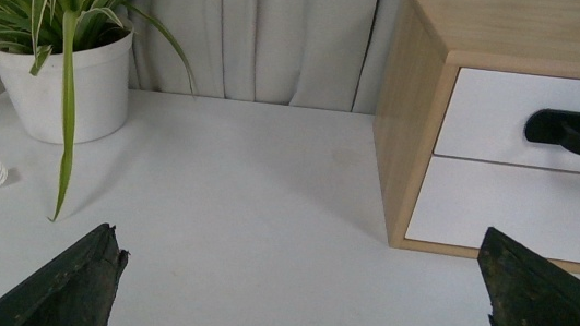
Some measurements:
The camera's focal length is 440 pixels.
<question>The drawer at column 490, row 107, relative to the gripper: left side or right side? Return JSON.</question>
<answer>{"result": "right"}</answer>
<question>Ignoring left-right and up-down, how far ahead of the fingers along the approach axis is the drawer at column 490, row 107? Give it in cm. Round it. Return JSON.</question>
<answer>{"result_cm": 24}</answer>
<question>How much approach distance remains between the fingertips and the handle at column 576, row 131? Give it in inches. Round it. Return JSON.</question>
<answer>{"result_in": 8}</answer>
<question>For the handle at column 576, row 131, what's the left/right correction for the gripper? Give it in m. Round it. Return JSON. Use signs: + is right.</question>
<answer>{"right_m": 0.23}</answer>
